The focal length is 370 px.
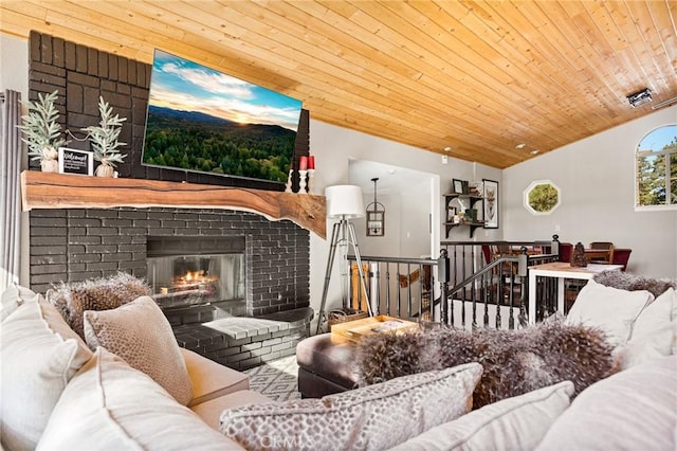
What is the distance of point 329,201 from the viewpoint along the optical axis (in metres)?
3.97

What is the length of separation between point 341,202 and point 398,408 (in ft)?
10.3

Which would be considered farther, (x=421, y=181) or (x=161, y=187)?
(x=421, y=181)

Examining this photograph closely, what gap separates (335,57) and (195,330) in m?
2.56

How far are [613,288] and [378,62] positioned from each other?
251 cm

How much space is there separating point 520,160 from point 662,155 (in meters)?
2.04

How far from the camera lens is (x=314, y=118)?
4.14 m

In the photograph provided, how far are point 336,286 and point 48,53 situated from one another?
10.7 feet

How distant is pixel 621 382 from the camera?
0.71 meters

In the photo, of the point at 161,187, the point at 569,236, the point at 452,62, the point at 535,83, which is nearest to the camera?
the point at 161,187

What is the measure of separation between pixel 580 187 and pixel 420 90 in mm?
4427

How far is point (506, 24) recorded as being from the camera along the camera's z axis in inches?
119

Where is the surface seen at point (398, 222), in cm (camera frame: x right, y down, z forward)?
(118, -5, 736)

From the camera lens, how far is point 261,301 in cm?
369

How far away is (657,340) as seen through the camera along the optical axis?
40.9 inches

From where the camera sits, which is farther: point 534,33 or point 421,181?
point 421,181

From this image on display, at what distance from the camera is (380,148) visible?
489cm

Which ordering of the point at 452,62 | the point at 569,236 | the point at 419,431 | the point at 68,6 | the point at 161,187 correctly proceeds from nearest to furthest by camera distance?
the point at 419,431 < the point at 68,6 < the point at 161,187 < the point at 452,62 < the point at 569,236

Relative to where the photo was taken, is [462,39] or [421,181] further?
[421,181]

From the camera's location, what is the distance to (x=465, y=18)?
2.85 m

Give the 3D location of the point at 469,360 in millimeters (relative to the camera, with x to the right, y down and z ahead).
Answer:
(309, 319, 880)

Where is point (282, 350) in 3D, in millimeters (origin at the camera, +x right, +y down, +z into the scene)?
(-514, 1160, 3447)

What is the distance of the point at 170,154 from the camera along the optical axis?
2.89 meters
